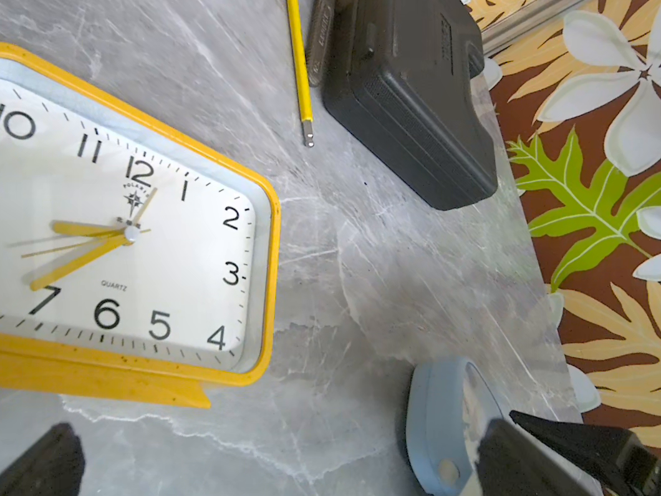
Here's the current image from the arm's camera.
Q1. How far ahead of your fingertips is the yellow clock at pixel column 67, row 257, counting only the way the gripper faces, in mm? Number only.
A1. 69

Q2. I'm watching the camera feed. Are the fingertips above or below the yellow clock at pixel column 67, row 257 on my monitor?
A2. below

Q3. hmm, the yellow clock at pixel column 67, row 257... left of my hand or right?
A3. left

